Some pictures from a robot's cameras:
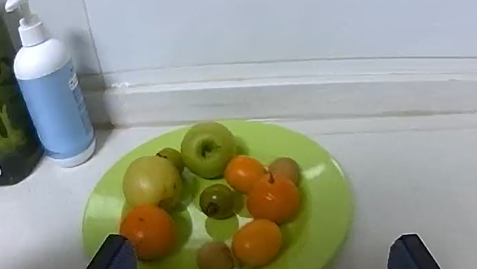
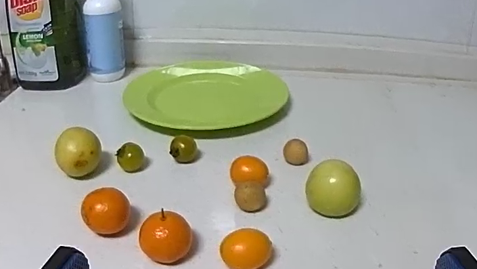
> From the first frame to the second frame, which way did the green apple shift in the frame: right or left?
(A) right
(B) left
(A)
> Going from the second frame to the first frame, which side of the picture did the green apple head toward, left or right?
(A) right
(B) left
(B)
